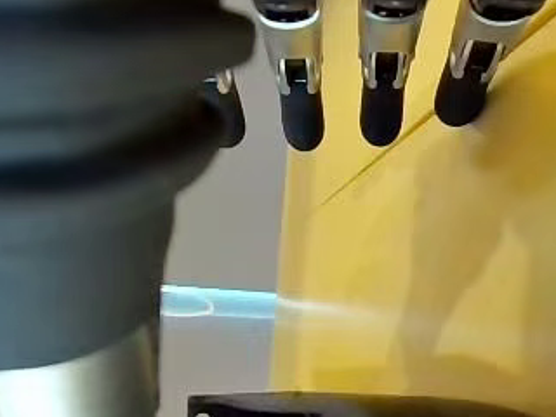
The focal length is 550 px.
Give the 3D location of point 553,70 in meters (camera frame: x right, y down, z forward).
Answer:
(0.080, -0.040, 0.151)

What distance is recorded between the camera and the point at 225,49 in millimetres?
60

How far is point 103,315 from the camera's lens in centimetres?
7.0

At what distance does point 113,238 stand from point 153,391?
0.034m

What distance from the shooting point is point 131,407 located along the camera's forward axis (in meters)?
0.082

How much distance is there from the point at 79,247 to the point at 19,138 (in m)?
0.013

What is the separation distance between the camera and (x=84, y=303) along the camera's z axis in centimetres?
6.7

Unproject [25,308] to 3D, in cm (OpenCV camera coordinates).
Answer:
(-2.8, 1.1, 6.5)

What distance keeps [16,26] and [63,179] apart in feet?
0.048

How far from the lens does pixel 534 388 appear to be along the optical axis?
0.146 metres

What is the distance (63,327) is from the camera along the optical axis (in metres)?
0.068

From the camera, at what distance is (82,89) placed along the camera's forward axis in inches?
2.01

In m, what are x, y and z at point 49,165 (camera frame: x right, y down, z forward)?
(-0.021, -0.004, 0.056)

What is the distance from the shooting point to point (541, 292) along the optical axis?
147 mm

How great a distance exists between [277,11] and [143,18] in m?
0.081

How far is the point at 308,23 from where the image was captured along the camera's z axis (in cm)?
13.1
